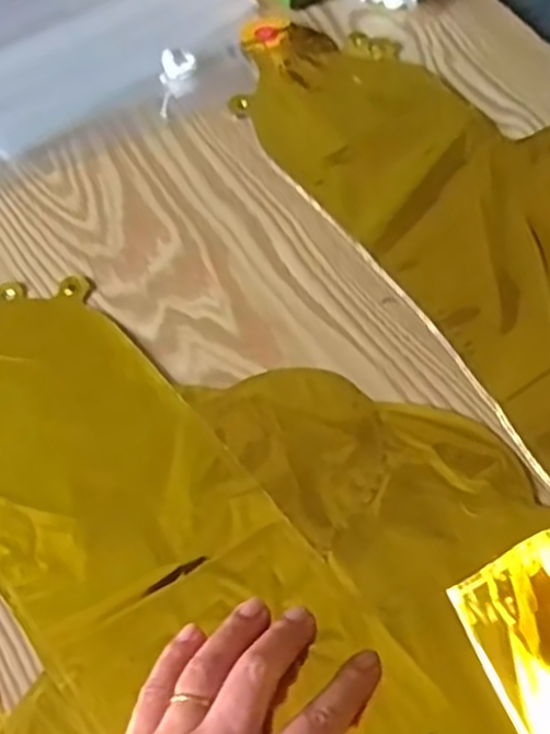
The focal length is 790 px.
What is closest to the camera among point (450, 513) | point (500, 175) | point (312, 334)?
point (450, 513)

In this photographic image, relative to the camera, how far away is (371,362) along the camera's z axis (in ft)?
1.404

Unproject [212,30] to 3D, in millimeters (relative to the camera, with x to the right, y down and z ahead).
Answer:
(-37, -214, 574)

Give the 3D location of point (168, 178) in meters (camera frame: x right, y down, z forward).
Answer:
(-0.060, -0.107, 0.507)

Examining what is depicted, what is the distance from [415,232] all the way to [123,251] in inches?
6.55

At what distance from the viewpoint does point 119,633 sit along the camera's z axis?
0.351m

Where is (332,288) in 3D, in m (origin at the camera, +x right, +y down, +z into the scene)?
(0.034, -0.041, 0.455)

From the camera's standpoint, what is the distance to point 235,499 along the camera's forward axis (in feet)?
1.251

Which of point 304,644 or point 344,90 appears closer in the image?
point 304,644

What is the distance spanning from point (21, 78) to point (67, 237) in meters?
0.135

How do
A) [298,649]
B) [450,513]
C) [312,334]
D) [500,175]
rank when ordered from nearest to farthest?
[298,649], [450,513], [312,334], [500,175]

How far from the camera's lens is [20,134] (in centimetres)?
53.0

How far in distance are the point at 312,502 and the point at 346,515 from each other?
1.8 centimetres

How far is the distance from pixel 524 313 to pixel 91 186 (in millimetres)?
262

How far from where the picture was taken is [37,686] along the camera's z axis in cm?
34.2

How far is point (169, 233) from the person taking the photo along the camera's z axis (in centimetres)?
48.1

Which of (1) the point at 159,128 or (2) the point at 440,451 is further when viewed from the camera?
(1) the point at 159,128

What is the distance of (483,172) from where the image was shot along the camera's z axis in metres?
0.493

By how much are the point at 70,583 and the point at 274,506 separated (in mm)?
100

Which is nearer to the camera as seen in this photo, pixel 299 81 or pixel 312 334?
pixel 312 334

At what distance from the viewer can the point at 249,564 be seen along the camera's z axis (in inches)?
14.36

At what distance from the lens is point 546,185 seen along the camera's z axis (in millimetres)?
483

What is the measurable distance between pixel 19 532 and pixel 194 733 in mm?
138
